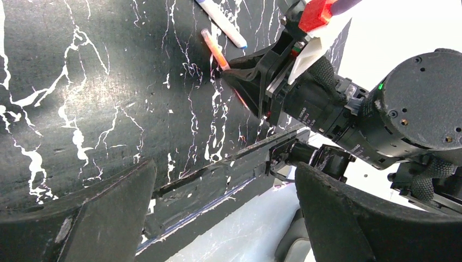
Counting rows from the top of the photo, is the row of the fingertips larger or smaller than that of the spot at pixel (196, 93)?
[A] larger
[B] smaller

A

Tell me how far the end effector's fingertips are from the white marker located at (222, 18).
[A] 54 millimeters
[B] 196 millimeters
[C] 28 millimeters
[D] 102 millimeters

B

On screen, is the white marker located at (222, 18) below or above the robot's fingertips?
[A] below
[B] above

B

